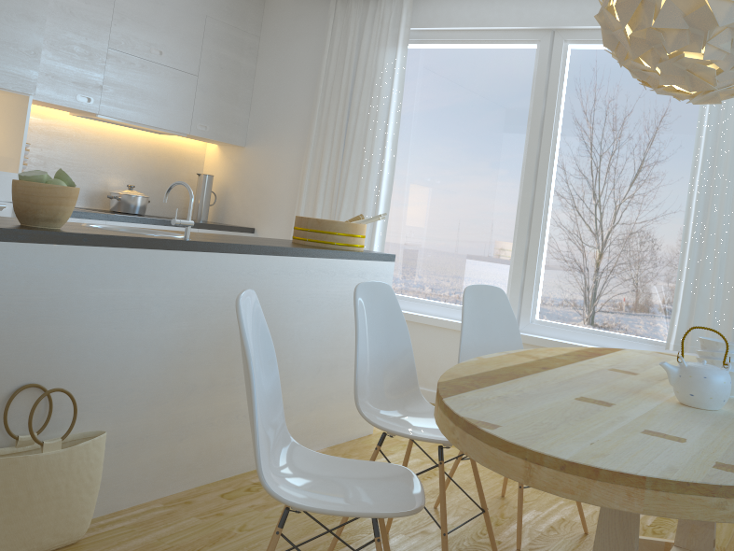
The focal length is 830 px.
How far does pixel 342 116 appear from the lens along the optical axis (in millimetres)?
5730

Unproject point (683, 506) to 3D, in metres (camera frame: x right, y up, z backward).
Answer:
(0.55, -0.40, -1.46)

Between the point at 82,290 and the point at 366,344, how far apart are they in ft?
3.06

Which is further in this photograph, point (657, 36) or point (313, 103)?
point (313, 103)

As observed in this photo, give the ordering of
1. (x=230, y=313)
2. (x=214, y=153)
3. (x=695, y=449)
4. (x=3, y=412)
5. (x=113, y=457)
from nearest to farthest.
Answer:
(x=695, y=449)
(x=3, y=412)
(x=113, y=457)
(x=230, y=313)
(x=214, y=153)

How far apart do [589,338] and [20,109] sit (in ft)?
11.4

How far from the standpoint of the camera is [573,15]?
16.2 ft

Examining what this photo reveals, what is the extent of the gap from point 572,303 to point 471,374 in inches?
116

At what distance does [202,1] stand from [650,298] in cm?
357

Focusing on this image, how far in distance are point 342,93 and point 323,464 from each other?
394 centimetres

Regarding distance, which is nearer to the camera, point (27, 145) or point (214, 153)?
point (27, 145)

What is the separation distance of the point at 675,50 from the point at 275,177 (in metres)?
4.15

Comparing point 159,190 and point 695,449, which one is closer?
point 695,449

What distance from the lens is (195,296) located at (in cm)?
314

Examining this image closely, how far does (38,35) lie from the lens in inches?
173

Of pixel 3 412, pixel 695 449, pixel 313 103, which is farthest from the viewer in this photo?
pixel 313 103

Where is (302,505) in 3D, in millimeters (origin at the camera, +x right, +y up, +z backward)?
(-138, -493, -1849)

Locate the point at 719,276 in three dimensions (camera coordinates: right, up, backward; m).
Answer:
(1.90, -0.01, -4.42)

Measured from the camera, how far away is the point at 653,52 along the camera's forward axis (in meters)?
2.31

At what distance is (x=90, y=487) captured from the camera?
106 inches

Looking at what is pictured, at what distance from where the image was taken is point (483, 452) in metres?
1.64

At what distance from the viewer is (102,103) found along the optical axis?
508 cm

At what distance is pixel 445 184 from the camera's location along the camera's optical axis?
5.50 meters
